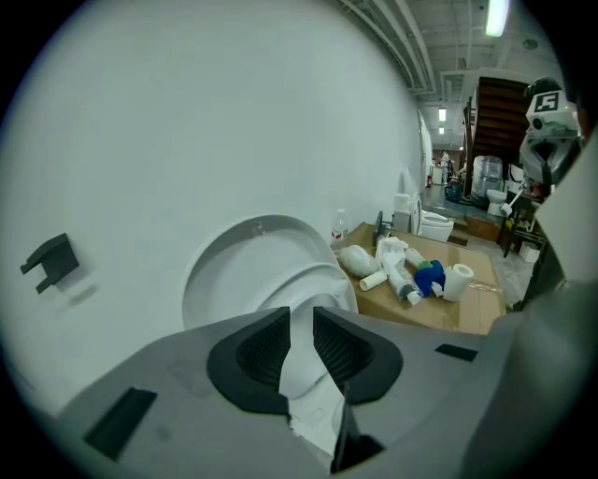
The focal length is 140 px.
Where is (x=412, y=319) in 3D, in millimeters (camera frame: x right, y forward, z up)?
(316, 309, -233)

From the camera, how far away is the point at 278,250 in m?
0.279

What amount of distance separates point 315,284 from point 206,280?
7.04 inches

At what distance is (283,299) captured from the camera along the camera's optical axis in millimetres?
196

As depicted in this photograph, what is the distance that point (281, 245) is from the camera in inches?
11.16

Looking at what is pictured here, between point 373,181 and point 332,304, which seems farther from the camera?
point 373,181

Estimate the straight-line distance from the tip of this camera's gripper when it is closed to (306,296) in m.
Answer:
0.115

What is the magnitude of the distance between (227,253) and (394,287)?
1.654 ft

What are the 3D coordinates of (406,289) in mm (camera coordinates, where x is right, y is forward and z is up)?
(325, 365, -160)

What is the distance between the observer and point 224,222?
0.388 metres

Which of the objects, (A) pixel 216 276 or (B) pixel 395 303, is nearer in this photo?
(A) pixel 216 276

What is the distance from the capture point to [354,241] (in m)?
0.749

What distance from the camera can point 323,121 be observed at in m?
0.518

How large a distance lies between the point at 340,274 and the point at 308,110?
24.40 inches

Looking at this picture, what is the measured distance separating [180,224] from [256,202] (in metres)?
0.233

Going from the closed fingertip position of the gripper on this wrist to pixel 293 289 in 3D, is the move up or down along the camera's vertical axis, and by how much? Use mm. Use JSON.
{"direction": "down", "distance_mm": 26}

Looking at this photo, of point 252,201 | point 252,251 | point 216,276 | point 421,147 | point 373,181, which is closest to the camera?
point 216,276

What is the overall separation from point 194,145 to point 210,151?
4.6 centimetres

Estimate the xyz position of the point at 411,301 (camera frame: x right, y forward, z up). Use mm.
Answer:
(331, 342, -192)

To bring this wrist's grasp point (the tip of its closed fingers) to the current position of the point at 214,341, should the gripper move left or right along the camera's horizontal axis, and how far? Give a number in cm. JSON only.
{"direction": "left", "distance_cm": 5.3}

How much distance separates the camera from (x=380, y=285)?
0.454m

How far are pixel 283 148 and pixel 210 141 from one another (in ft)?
0.784

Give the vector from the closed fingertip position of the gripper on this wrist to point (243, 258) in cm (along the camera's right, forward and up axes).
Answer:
(-10.8, 11.9, 1.8)

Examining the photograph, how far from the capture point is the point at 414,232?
2.893 feet

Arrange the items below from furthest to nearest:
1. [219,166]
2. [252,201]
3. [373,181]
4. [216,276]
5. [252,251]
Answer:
1. [373,181]
2. [252,201]
3. [219,166]
4. [252,251]
5. [216,276]

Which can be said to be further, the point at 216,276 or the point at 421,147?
the point at 421,147

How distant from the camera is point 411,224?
2.841 ft
